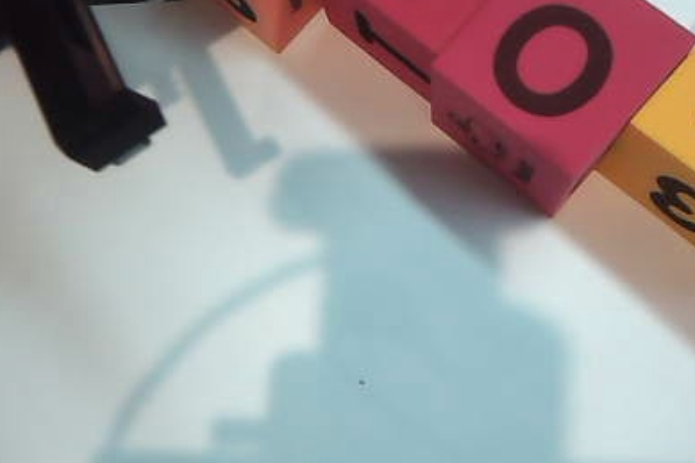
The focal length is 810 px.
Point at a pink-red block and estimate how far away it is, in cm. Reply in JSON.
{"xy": [542, 79], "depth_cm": 21.9}
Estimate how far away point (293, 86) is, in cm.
27.9
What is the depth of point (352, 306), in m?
0.263
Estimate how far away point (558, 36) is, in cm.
22.0
